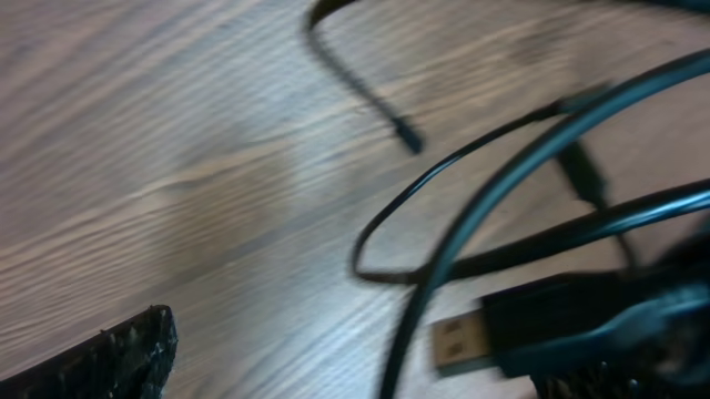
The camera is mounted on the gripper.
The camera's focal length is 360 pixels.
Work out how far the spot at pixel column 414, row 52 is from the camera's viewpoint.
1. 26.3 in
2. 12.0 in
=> 2
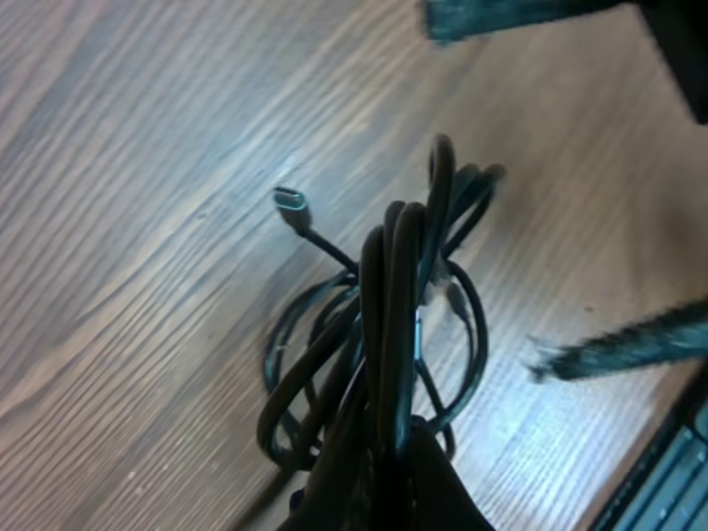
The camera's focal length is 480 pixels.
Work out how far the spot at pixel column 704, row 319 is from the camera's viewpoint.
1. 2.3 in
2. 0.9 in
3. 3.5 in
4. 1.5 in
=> 3
